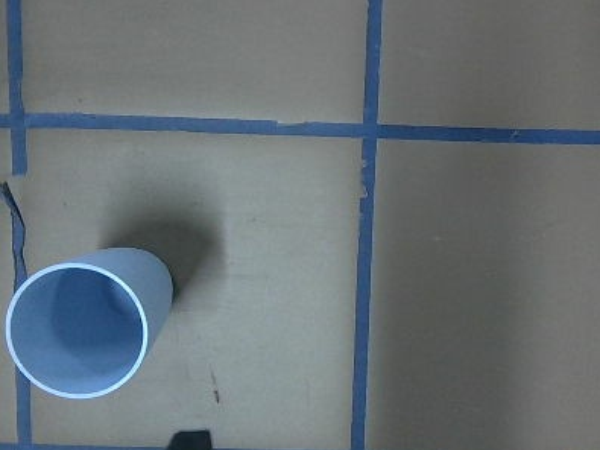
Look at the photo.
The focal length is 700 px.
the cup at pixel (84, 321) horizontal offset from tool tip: 7.9 in left.
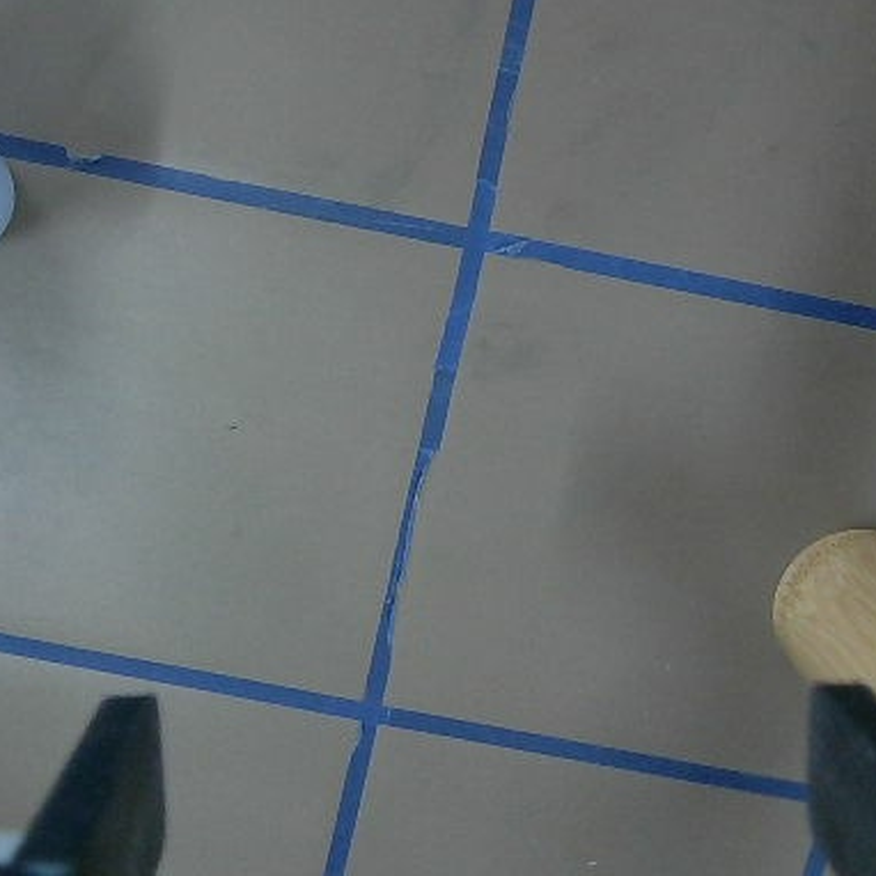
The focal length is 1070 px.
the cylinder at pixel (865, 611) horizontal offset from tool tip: 7.1 in right.
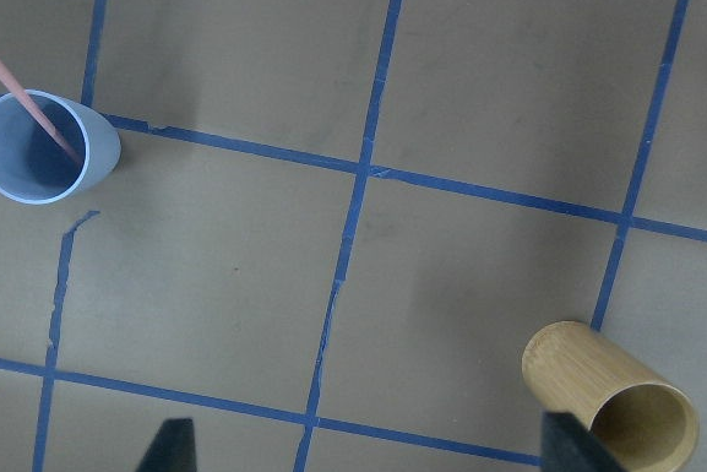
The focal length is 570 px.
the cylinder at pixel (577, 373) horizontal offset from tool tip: 7.2 in right.
